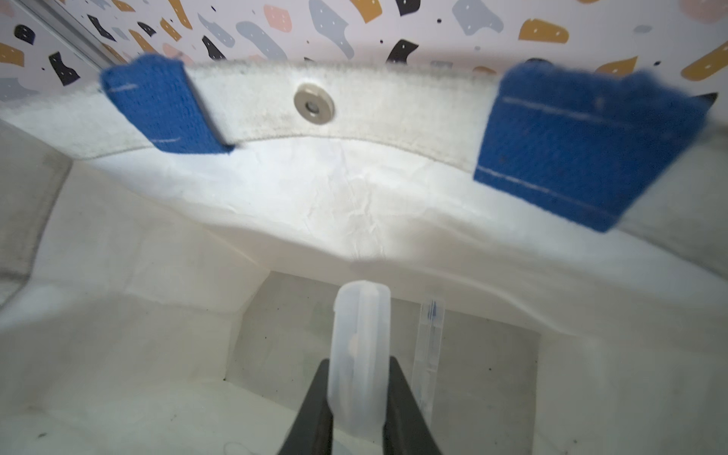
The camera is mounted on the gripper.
[request] How much farther from the viewer is point [75, 314] than point [529, 190]? Use a full sentence.
[reply] Point [75, 314] sits deeper in the scene than point [529, 190], by 5.3 cm.
[request] Estimate the distance from the camera to point [156, 107]. Use a full sentence.
[reply] In this image, the depth of point [156, 107] is roughly 10.1 cm.
[request] Which of point [384, 377] and point [166, 227] is at the greater distance from the camera? Use a full sentence.
[reply] As for point [384, 377] and point [166, 227], the farther away is point [166, 227].
[request] farther from camera: point [132, 30] or point [232, 257]? Use a full sentence.
[reply] Between point [132, 30] and point [232, 257], the more distant from the lens is point [132, 30].
